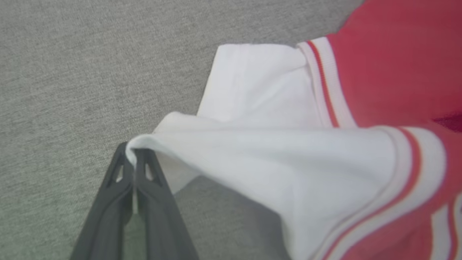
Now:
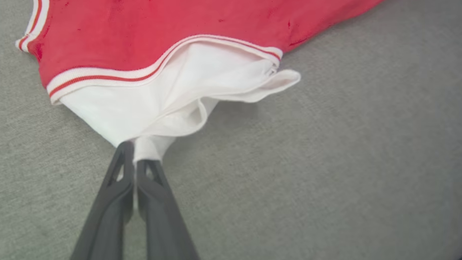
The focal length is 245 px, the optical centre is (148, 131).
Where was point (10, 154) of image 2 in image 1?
[33, 135]
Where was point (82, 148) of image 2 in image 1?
[125, 139]
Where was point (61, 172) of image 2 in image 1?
[97, 167]
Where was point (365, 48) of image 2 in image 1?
out of view
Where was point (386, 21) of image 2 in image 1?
out of view
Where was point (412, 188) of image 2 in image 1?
out of view
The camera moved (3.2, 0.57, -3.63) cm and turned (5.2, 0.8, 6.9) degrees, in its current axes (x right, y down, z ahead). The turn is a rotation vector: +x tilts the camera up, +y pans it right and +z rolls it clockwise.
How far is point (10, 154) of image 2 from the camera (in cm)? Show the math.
In image 1: (33, 135)
Lens distortion: small
Without the rotation = (33, 135) rotated by (-5.2, -0.8, -6.9) degrees = (31, 172)
Parallax in x = 31 − 10 = 21 px
Pixels from centre = 31 − 148 = -117 px
Depth = (focal length × move right − pixels from centre × move ahead) ÷ parallax = (245 × 3.2 − (-117) × (-3.63)) ÷ 21 = (784 − 424.71) ÷ 21 = 359.29 ÷ 21 = 17.1 cm
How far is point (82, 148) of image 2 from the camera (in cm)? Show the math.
In image 1: (125, 139)
Lens distortion: small
Without the rotation = (125, 139) rotated by (-5.2, -0.8, -6.9) degrees = (124, 164)
Parallax in x = 124 − 82 = 42 px
Pixels from centre = 124 − 148 = -24 px
Depth = (focal length × move right − pixels from centre × move ahead) ÷ parallax = (245 × 3.2 − (-24) × (-3.63)) ÷ 42 = (784 − 87.12) ÷ 42 = 696.88 ÷ 42 = 16.6 cm
